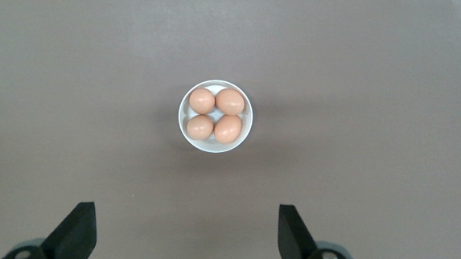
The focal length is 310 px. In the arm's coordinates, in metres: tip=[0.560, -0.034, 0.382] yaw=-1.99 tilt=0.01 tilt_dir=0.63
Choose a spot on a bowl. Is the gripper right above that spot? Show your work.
Bowl: pixel (209, 145)
Where the gripper would land: (204, 111)
Error right in the image ≈ 0.008 m
Error up in the image ≈ -0.058 m
Image right, in the arm's axes = (cos(yaw), sin(yaw)) = (cos(-1.99), sin(-1.99)) = (-0.407, -0.913)
Image up, in the arm's axes = (-sin(yaw), cos(yaw)) = (0.913, -0.407)
Move = error right × image right + error up × image up = 0.008 × (-0.407, -0.913) + (-0.058) × (0.913, -0.407) = (-0.056, 0.016) m
New position = tip + move = (0.560, -0.034) + (-0.056, 0.016) = (0.504, -0.018) m
Length of the move = √((-0.056)² + 0.016²) = 0.058 m
Lined up (within 0.02 m)? 0.058 ≥ 0.02, so no
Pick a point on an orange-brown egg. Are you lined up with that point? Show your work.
Orange-brown egg: pixel (202, 100)
Where the gripper would land: (204, 111)
Error right in the image ≈ -0.003 m
Error up in the image ≈ 0.018 m
Image right, in the arm's axes = (cos(yaw), sin(yaw)) = (cos(-1.99), sin(-1.99)) = (-0.407, -0.913)
Image up, in the arm's axes = (-sin(yaw), cos(yaw)) = (0.913, -0.407)
Move = error right × image right + error up × image up = -0.003 × (-0.407, -0.913) + 0.018 × (0.913, -0.407) = (0.018, -0.005) m
New position = tip + move = (0.560, -0.034) + (0.018, -0.005) = (0.578, -0.039) m
Length of the move = √(0.018² + (-0.005)²) = 0.019 m
Lined up (within 0.02 m)? 0.019 < 0.02, so yes
